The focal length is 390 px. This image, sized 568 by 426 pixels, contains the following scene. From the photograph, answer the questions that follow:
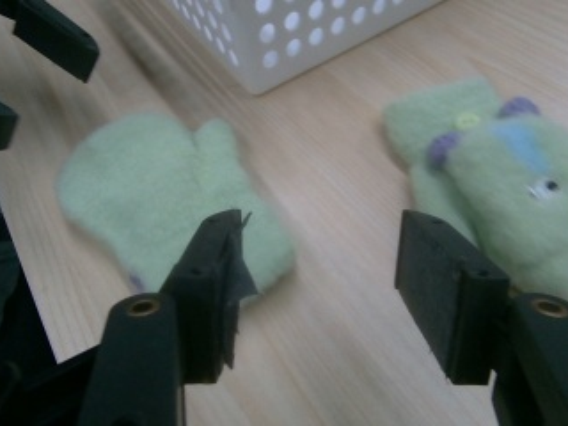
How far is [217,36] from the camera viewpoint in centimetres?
21.3

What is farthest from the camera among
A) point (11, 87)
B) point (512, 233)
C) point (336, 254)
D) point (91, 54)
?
point (11, 87)

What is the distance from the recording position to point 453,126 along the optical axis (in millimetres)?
178

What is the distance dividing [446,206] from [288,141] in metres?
0.086

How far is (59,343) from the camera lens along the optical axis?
157mm

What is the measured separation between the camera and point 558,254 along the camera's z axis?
13.5cm

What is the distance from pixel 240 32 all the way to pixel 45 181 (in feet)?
0.422

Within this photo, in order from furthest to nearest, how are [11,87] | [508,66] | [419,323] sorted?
[11,87] > [508,66] > [419,323]

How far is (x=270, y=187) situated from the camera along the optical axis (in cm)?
18.8

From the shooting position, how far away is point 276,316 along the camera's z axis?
0.507 feet

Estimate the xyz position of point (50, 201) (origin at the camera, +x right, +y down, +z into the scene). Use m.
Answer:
(-0.119, -0.006, 0.197)

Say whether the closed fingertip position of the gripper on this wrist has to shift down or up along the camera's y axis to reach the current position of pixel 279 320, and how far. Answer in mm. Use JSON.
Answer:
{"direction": "down", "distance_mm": 36}

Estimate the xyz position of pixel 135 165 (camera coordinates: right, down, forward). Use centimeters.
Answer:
(-6.5, -2.1, 17.0)

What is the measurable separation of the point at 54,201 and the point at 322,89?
0.511ft

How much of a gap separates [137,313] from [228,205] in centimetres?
9.7

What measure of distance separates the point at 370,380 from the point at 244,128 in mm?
139

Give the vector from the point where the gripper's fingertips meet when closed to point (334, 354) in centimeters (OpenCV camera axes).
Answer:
(1.0, 4.7, 3.2)

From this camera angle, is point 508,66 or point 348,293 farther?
point 508,66

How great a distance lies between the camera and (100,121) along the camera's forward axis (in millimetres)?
225

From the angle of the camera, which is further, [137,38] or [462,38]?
[137,38]

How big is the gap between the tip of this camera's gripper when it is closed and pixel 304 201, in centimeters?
7.1

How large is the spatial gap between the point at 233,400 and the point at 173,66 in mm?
199

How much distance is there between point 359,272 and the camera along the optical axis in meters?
0.161

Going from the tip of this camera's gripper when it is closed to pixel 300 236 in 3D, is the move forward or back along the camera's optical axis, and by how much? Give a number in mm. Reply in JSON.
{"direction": "forward", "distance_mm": 60}

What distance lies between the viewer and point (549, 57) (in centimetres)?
21.7

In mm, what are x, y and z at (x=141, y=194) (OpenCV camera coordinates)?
(-60, -8, 162)

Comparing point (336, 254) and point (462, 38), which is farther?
point (462, 38)
